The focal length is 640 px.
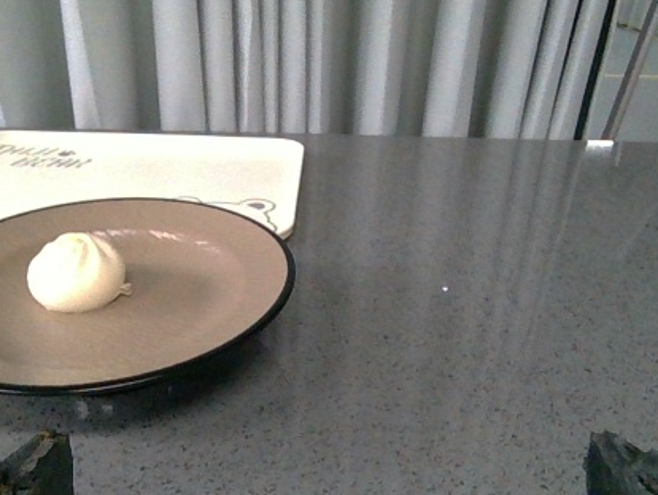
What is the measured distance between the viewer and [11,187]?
0.600 metres

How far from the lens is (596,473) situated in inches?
3.96

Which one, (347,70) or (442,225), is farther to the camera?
(347,70)

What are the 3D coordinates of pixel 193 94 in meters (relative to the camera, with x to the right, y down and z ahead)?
(-0.168, -0.187, 0.784)

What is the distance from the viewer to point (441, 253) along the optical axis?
1.689 ft

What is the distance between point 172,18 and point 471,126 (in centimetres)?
39.1

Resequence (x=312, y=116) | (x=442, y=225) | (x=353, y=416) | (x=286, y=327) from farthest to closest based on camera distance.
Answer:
1. (x=312, y=116)
2. (x=442, y=225)
3. (x=286, y=327)
4. (x=353, y=416)

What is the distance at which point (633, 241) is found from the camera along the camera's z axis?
550 mm

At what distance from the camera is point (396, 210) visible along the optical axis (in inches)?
23.35

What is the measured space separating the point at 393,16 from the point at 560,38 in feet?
0.630

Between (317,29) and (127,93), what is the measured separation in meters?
0.251

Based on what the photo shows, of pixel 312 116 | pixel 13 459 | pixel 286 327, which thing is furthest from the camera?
pixel 312 116

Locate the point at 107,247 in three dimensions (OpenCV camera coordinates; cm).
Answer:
(-13.6, 0.0, 37.7)

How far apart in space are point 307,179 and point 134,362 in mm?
375

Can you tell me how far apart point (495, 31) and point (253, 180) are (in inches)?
14.15

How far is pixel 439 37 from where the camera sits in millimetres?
781

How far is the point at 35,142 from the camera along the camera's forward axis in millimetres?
725

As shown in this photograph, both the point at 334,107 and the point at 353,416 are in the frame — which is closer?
the point at 353,416

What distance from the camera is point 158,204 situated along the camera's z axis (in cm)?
45.4

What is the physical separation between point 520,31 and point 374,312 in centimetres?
48.6

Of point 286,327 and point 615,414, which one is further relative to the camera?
point 286,327

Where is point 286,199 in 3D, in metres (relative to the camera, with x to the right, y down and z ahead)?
(-0.040, -0.044, 0.596)

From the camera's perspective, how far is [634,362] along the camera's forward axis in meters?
0.390
